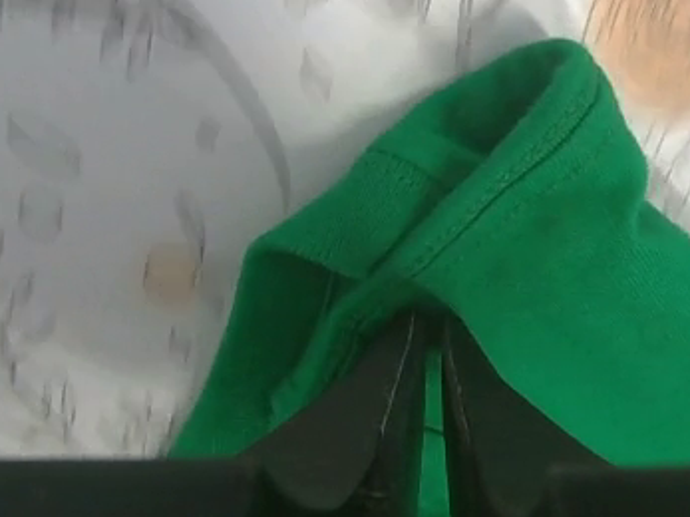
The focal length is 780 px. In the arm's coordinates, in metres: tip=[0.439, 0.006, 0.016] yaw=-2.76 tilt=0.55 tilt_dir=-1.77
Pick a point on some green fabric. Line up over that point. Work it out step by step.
Green fabric: at (496, 209)
Spot straight below the gripper: (426, 332)
Error right in the picture ≈ 0.011 m
Error up in the picture ≈ 0.026 m
Picture right, in the arm's axes = (cos(yaw), sin(yaw)) = (cos(-2.76), sin(-2.76)) = (-0.928, -0.372)
Picture up, in the arm's axes = (-sin(yaw), cos(yaw)) = (0.372, -0.928)
Move = error right * picture right + error up * picture up = 0.011 * (-0.928, -0.372) + 0.026 * (0.372, -0.928) = (-0.001, -0.028) m
Target = tip + move = (0.439, 0.006) + (-0.001, -0.028) = (0.438, -0.022) m
Distance to move = sqrt((-0.001)^2 + (-0.028)^2) = 0.028 m
Lined up before moving (within 0.02 m)? 0.028 >= 0.02, so no
